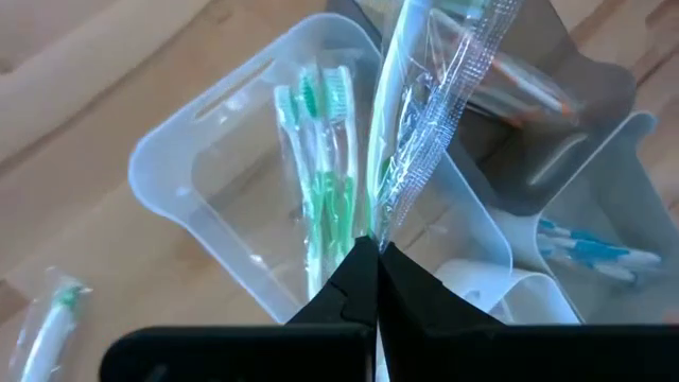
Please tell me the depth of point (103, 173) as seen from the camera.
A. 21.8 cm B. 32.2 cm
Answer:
A
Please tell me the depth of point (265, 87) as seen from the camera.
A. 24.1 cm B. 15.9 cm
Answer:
A
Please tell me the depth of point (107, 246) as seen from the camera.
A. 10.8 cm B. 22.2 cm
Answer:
B
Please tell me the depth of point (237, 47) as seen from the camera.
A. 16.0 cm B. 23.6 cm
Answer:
B
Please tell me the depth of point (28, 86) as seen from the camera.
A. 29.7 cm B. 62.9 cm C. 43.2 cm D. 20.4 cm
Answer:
D
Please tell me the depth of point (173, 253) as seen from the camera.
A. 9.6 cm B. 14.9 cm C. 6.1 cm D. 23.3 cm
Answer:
D
